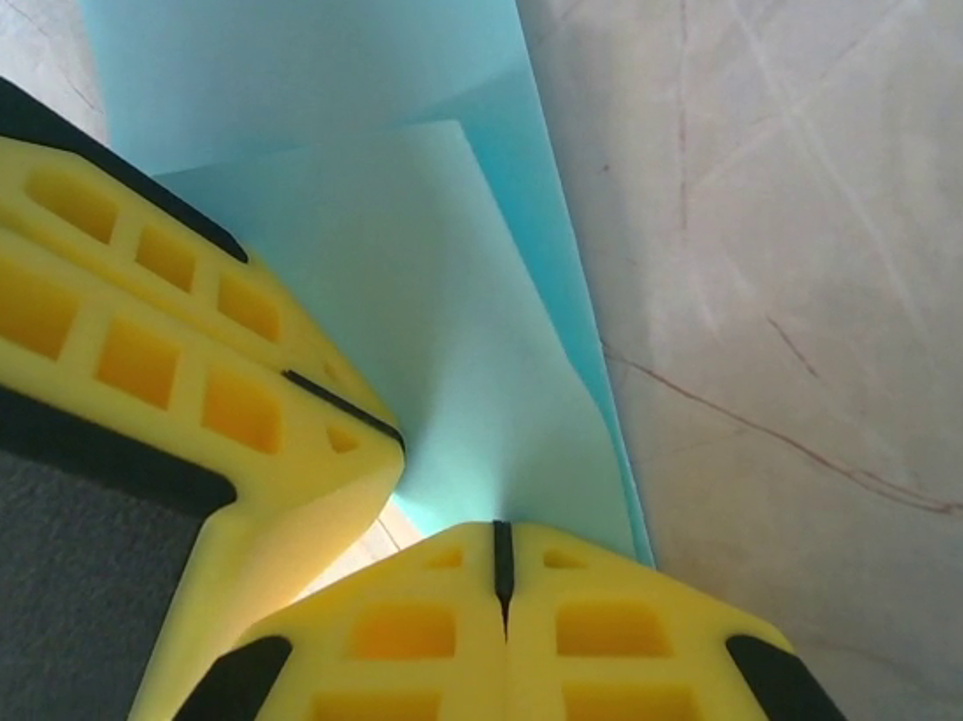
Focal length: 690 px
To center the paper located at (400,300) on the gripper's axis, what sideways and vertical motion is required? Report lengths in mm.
It's 15 millimeters left and 31 millimeters up.
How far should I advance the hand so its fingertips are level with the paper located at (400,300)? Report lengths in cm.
1.7 centimeters along the approach axis.
